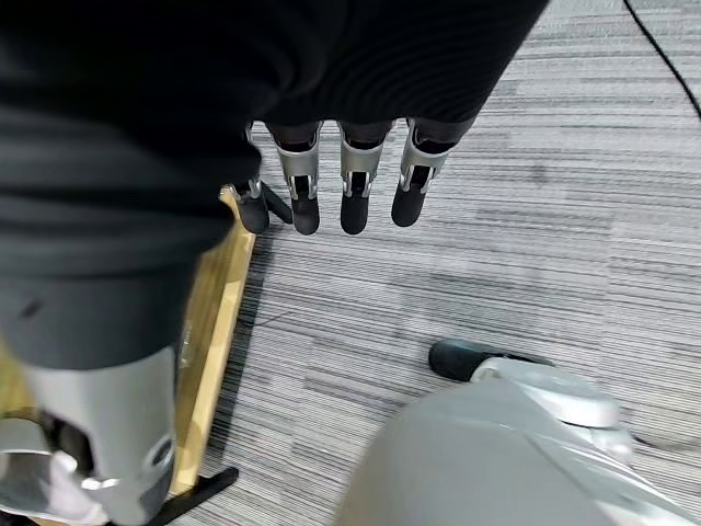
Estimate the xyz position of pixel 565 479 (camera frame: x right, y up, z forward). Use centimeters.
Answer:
(12.2, -10.5, 18.2)

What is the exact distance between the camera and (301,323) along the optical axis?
26.98 inches

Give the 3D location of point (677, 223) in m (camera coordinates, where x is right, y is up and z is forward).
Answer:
(0.519, 0.086, 0.519)

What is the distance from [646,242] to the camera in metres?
0.529

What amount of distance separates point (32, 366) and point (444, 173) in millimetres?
662

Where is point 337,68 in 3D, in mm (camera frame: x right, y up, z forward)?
(1, 39, 64)

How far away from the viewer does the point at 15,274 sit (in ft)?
0.165

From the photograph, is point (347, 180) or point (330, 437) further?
point (330, 437)

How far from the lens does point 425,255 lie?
62.4cm

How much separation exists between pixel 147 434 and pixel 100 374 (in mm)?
22

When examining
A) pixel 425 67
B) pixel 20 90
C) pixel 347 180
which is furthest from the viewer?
pixel 347 180

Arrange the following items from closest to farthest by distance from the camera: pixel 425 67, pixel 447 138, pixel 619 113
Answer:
pixel 425 67
pixel 447 138
pixel 619 113

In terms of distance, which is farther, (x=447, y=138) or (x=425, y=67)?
(x=447, y=138)

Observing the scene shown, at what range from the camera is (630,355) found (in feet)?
1.708

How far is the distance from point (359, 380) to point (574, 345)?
1.144 feet

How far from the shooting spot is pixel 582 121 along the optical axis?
57.4 centimetres

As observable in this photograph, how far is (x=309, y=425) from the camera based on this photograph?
653 mm

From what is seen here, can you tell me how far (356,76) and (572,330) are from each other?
0.614m

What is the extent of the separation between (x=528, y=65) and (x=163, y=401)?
2.539ft

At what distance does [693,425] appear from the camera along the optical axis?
487 mm

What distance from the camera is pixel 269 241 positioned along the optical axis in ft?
2.435

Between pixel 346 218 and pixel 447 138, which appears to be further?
pixel 346 218

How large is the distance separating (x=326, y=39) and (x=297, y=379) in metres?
0.664
